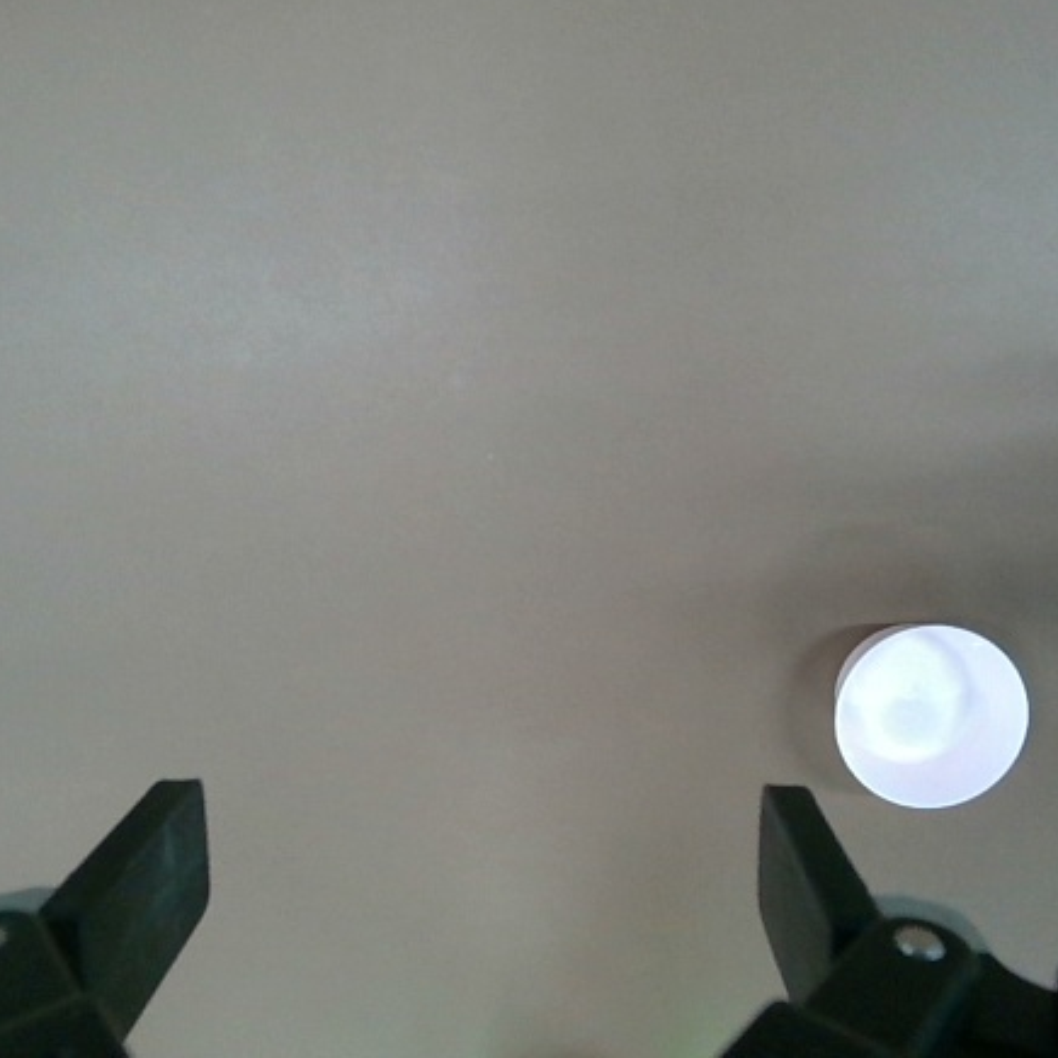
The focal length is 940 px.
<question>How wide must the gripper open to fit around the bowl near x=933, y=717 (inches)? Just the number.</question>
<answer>4.8</answer>
